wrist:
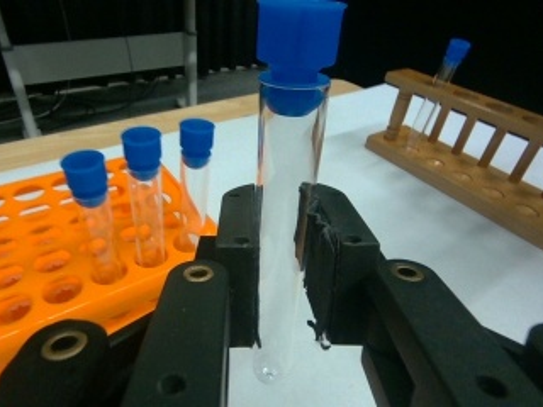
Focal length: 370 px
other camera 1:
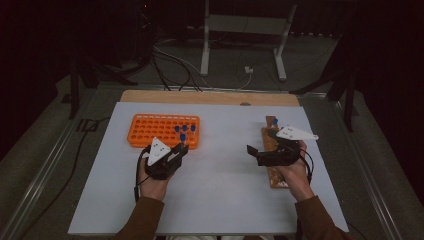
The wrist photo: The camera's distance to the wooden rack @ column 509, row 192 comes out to 35.3 centimeters.
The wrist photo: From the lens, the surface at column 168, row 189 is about 24.1 centimeters away.
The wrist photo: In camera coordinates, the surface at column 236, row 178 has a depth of 34.5 centimeters.
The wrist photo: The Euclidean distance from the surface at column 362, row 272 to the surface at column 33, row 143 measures 43.3 centimeters.
